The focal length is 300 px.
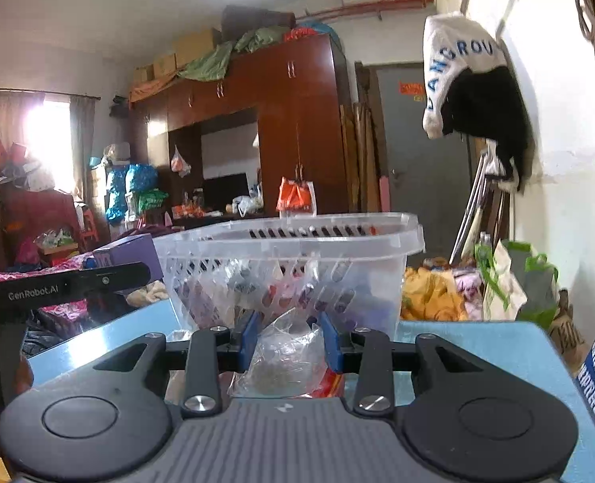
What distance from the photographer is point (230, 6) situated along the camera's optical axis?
236.8cm

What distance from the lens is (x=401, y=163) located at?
2462 mm

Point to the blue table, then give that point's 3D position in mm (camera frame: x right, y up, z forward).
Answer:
(472, 335), at (196, -103, 277)

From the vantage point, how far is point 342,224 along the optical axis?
38.6 cm

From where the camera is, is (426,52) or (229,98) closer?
(426,52)

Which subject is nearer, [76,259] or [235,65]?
[76,259]

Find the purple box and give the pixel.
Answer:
[134,254]

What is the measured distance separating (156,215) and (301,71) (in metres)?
2.087

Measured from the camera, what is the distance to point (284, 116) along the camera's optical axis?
2454 mm

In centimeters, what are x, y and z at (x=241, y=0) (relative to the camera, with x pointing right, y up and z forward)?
(-59.0, 264.7, 239.9)

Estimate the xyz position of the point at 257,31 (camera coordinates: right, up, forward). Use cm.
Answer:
(-37.5, 206.1, 235.7)

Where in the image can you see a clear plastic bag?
(289, 354)

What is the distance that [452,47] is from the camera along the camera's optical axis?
92.5 centimetres

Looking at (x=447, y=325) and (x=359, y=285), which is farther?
(x=447, y=325)

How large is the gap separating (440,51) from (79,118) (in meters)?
3.907

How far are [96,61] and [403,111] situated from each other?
394.3cm

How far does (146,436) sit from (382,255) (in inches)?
7.09

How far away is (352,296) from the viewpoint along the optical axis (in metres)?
0.223

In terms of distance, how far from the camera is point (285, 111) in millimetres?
2445

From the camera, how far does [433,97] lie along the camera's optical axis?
97.3 cm
